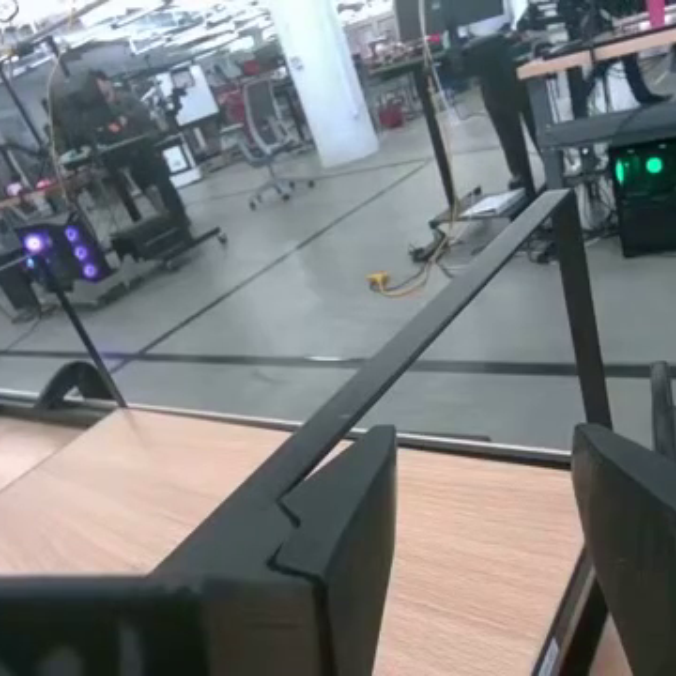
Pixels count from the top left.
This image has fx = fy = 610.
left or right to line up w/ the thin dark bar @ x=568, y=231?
right
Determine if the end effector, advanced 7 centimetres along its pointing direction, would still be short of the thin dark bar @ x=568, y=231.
yep
